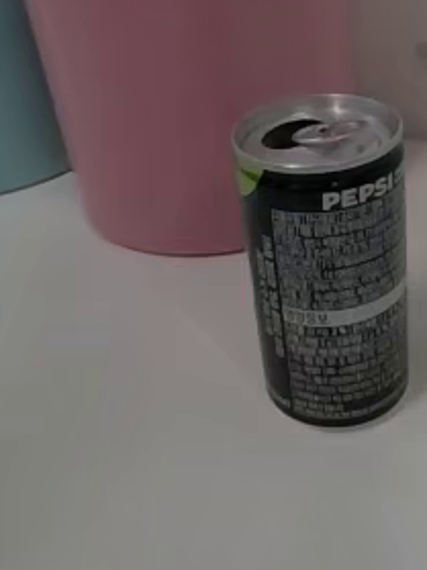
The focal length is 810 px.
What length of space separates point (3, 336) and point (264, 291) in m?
0.14

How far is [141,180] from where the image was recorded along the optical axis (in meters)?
0.37

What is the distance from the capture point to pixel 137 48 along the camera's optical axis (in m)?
0.33

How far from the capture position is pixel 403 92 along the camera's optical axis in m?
0.45

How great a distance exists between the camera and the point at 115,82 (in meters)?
0.34

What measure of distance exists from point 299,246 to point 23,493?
12.7cm

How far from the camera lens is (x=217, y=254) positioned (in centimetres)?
38.3

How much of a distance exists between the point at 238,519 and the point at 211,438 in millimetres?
38

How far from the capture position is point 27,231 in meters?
0.43

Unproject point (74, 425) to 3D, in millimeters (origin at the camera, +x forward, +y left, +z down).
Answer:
(301, 50, 51)

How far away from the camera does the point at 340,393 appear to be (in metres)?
0.27

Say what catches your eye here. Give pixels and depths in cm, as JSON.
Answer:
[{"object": "aluminum can", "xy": [327, 262], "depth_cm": 24.1}]

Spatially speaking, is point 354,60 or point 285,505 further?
point 354,60

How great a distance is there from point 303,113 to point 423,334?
0.351 ft

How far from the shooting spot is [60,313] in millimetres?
362

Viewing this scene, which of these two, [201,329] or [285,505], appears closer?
[285,505]

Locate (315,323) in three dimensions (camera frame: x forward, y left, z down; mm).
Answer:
(254, -32, 12)

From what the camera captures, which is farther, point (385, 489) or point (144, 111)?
point (144, 111)
